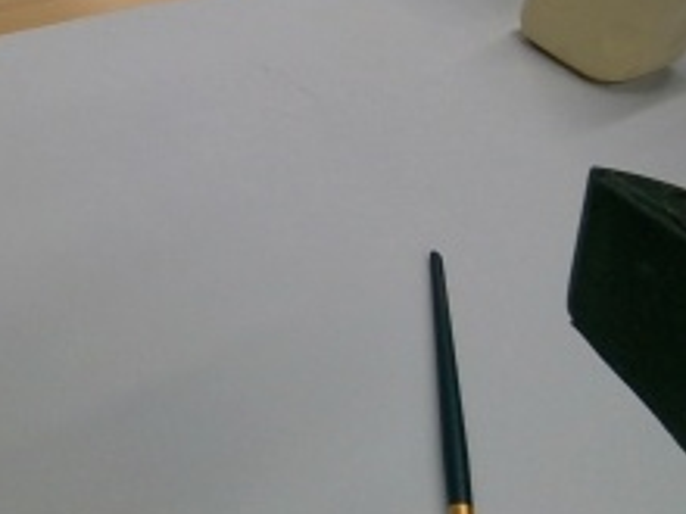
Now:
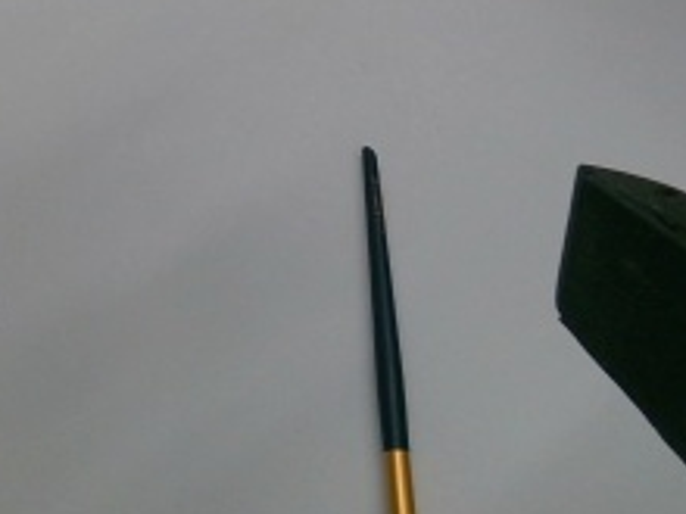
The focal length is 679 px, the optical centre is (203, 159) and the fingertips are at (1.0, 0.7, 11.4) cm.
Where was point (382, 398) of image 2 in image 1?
[447, 458]
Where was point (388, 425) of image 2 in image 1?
[453, 481]
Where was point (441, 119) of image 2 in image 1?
[499, 240]
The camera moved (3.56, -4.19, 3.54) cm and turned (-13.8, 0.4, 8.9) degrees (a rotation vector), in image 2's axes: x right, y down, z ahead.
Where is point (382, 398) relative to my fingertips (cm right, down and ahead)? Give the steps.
Match in image 1: (447, 458)
Lens distortion: small
Without the rotation = (447, 458) rotated by (13.8, -0.4, -8.9) degrees = (454, 241)
Shift in y = 241 - 398 = -157 px
Pixels from centre = 241 - 159 = 82 px
Depth = (focal length × move down - pixels from centre × move ahead) / shift = (679 × (-4.19) - 82 × 3.54) / (-157) = (-2845.01 - 290.28) / (-157) = -3135.29 / (-157) = 20.0 cm
Right of the camera = (x - centre x) × depth / focal length = (382 - 203) × 20.0 / 679 = 5.3 cm
Down from the camera = (y - centre y) × depth / focal length = (398 - 159) × 20.0 / 679 = 7.0 cm
From the fingertips = (right, down, depth) - fingertips = (5.3, 7.0, 20.0) - (1.0, 0.7, 11.4) = (4.3, 6.3, 8.6) cm
Is that point where the fingertips would close? no
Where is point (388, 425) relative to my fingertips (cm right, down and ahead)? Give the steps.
Match in image 1: (453, 481)
Lens distortion: small
Without the rotation = (453, 481) rotated by (13.8, -0.4, -8.9) degrees = (461, 260)
Shift in y = 260 - 425 = -165 px
Pixels from centre = 260 - 159 = 101 px
Depth = (focal length × move down - pixels from centre × move ahead) / shift = (679 × (-4.19) - 101 × 3.54) / (-165) = (-2845.01 - 357.54) / (-165) = -3202.55 / (-165) = 19.4 cm
Right of the camera = (x - centre x) × depth / focal length = (388 - 203) × 19.4 / 679 = 5.3 cm
Down from the camera = (y - centre y) × depth / focal length = (425 - 159) × 19.4 / 679 = 7.6 cm
From the fingertips = (right, down, depth) - fingertips = (5.3, 7.6, 19.4) - (1.0, 0.7, 11.4) = (4.3, 6.9, 8.0) cm
Is that point where the fingertips would close? no
